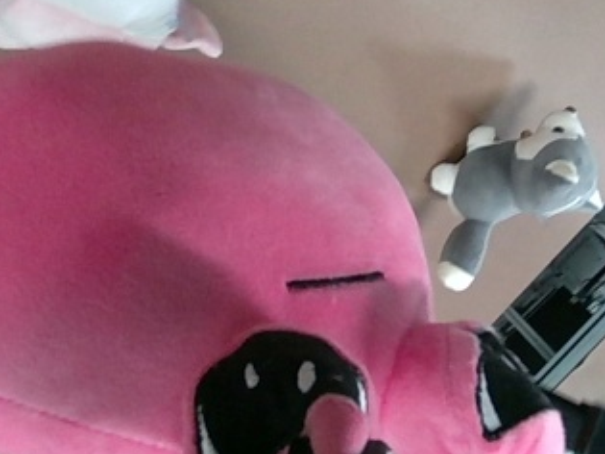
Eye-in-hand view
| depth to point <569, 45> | 955 millimetres |
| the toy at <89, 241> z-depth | 182 millimetres |
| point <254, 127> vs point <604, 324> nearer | point <254, 127> |
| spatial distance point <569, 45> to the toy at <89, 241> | 906 millimetres |
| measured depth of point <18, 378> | 177 millimetres |
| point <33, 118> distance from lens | 185 millimetres |
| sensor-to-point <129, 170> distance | 185 millimetres |
